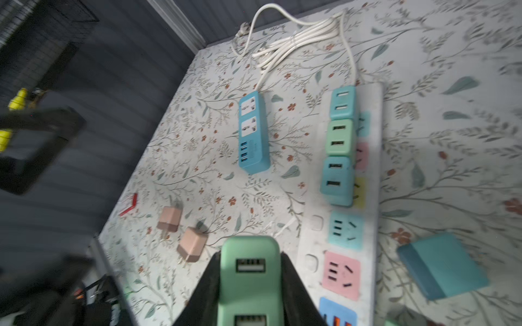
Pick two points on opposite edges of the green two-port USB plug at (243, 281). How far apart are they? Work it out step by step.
Actual size ≈ 2.5 cm
Opposite edges: (220, 281), (280, 281)
Apparent size = 280 - 220 = 60 px
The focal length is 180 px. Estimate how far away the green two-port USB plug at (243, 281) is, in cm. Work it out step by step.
Distance = focal length * actual size / apparent size = 180 * 2.5 / 60 = 7.5 cm
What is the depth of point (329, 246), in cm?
20.3
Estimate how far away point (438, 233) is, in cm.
18.3
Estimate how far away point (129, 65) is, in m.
0.594
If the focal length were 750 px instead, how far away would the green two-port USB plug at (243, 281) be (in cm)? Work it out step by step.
Distance = focal length * actual size / apparent size = 750 * 2.5 / 60 = 31.2 cm
